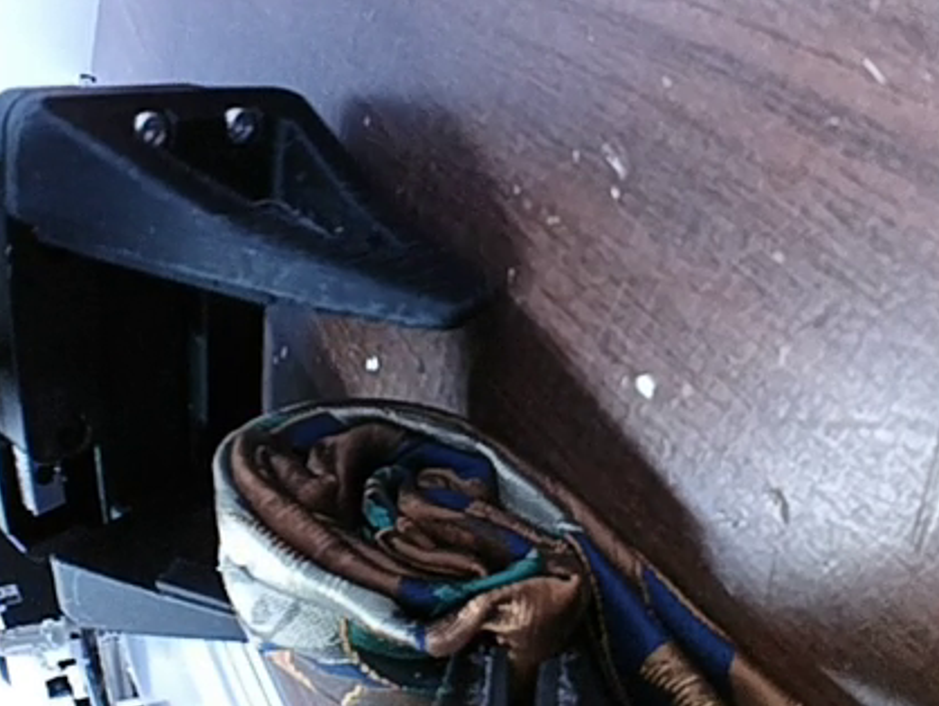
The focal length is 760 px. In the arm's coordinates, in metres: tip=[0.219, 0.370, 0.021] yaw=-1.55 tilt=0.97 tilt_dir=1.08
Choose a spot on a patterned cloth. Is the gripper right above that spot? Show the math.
Patterned cloth: at (389, 540)
Going straight down, the gripper lands at: (524, 669)
Error right in the image ~ -0.010 m
Error up in the image ~ 0.019 m
Image right, in the arm's axes = (cos(yaw), sin(yaw)) = (cos(-1.55), sin(-1.55)) = (0.021, -1.000)
Image up, in the arm's axes = (-sin(yaw), cos(yaw)) = (1.000, 0.021)
Move = error right * image right + error up * image up = -0.010 * (0.021, -1.000) + 0.019 * (1.000, 0.021) = (0.019, 0.010) m
Goal = tip + move = (0.219, 0.370) + (0.019, 0.010) = (0.238, 0.380) m
Distance to move = sqrt(0.019**2 + 0.010**2) = 0.021 m
Lined up (within 0.02 m)? 0.021 >= 0.02, so no
